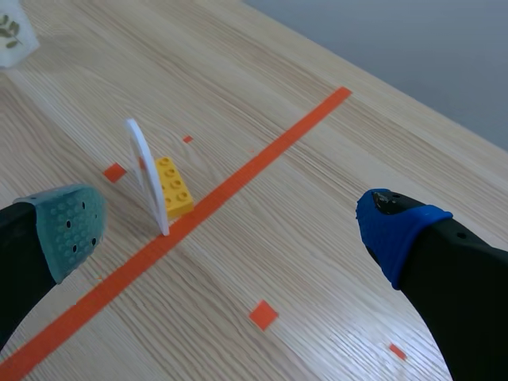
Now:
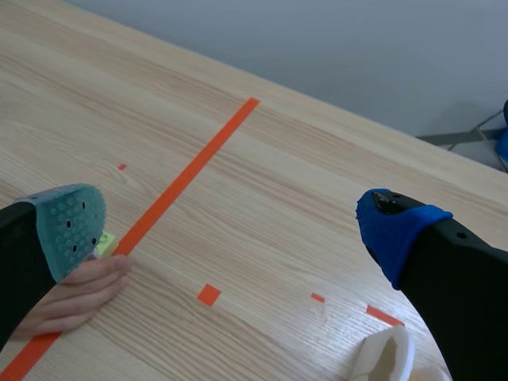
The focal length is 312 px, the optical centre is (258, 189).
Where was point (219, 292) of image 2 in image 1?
[276, 314]
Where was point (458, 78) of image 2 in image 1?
out of view
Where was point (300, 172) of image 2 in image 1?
[391, 186]
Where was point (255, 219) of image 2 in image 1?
[330, 232]
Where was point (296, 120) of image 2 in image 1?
[392, 122]
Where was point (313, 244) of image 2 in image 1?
hidden
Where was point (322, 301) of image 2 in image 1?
[401, 356]
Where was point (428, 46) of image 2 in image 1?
out of view
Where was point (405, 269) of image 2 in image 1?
on the gripper
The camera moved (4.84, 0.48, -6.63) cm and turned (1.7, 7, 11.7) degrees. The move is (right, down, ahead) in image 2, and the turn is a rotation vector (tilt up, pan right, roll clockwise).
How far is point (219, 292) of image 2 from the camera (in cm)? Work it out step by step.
Same point in image 1: (276, 314)
Lens distortion: small
With the camera's turn undone = (276, 314) rotated by (-1.7, -7, -11.7) degrees = (264, 322)
Disparity in x = 264 − 219 = 45 px
Pixels from centre = 264 − 258 = 6 px
Depth = (focal length × move right − pixels from centre × move ahead) ÷ disparity = (312 × 4.84 − 6 × (-6.63)) ÷ 45 = (1510.08 − (-39.78)) ÷ 45 = 1549.86 ÷ 45 = 34.4 cm
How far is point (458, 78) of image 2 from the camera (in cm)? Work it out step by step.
Same point in image 1: out of view, so can't triangulate
Estimated depth ≈ 123.0 cm
